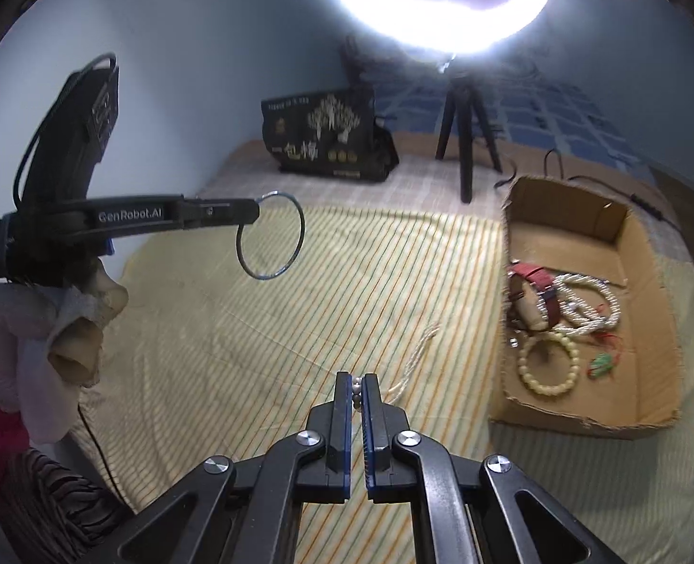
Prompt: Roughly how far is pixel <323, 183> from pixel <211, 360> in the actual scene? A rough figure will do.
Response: 32 cm

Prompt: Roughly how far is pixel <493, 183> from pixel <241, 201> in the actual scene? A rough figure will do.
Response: 37 cm

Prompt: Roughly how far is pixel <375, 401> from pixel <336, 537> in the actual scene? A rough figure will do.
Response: 17 cm

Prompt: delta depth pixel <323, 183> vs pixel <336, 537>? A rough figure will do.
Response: 30 cm

